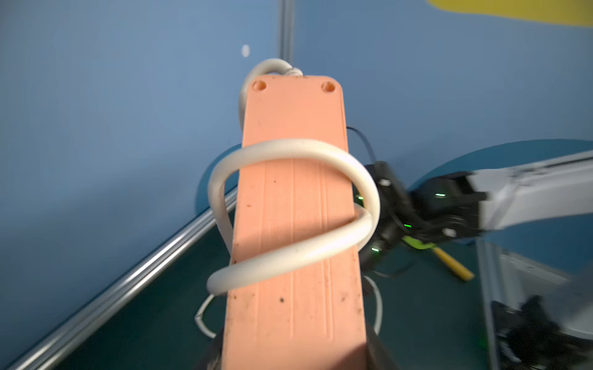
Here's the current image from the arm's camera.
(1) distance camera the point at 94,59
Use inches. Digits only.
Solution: 11.3
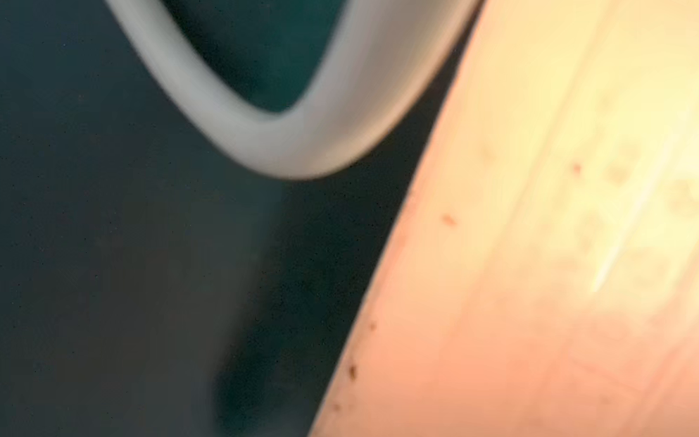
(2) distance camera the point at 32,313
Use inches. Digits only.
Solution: 4.4
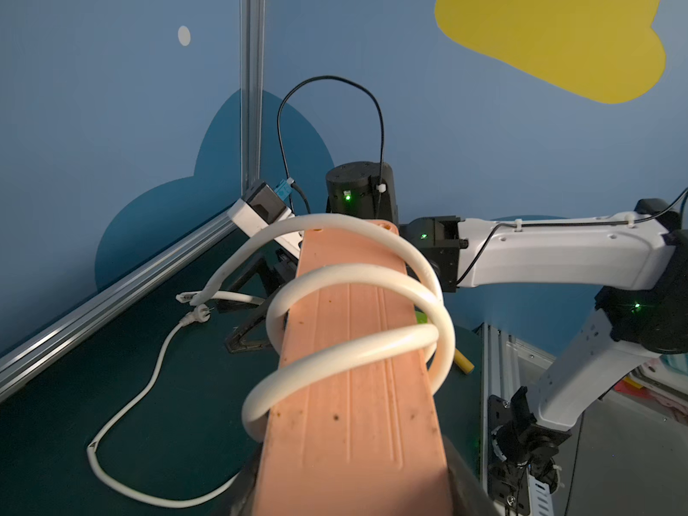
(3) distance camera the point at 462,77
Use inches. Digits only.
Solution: 20.1
